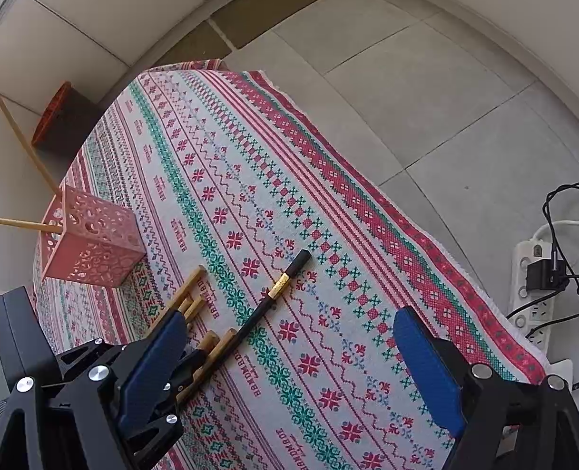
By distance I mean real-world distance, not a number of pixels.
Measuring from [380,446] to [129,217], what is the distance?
1.082ft

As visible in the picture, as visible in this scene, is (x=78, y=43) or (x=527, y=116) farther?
(x=78, y=43)

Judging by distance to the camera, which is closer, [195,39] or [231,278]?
[231,278]

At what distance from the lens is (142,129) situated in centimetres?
36.3

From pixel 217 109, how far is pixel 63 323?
41.2 cm

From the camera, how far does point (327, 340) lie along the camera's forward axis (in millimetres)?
188

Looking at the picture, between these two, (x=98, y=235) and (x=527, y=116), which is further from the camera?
(x=527, y=116)

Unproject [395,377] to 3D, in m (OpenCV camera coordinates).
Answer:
(0.067, 0.090, 0.161)

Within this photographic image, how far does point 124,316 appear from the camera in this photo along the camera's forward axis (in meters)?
0.29

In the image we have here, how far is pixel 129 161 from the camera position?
35.4 cm

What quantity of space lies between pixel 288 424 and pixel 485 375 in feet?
0.54

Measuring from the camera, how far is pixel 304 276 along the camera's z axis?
20.7cm

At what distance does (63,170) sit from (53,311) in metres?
0.75

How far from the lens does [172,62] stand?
2.975ft

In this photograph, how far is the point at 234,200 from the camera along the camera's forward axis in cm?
25.1

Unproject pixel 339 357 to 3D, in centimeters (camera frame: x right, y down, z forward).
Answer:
(3.3, 8.1, 18.1)

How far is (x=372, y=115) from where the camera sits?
508 millimetres
